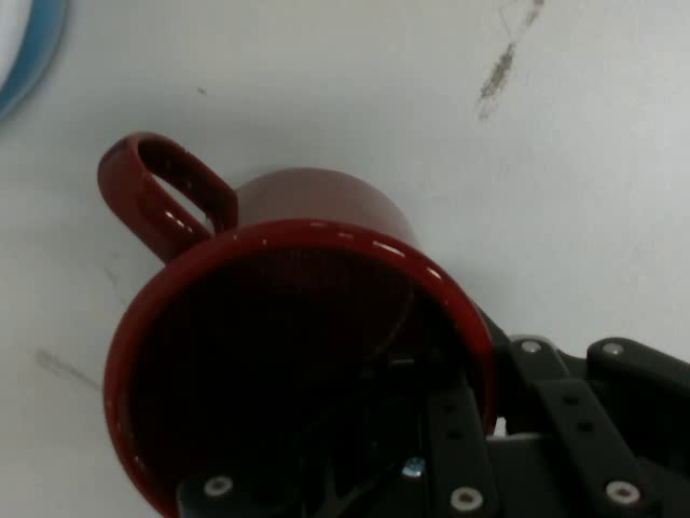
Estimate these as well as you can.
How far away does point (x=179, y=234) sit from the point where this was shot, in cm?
~16.2 cm
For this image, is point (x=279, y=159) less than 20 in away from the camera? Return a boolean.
True
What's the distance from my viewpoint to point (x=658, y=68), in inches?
~9.4 in
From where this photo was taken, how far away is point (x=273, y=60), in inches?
~9.8 in
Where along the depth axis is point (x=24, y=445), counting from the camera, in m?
~0.292 m
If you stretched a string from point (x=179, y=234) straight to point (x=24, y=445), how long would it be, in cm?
~18.7 cm
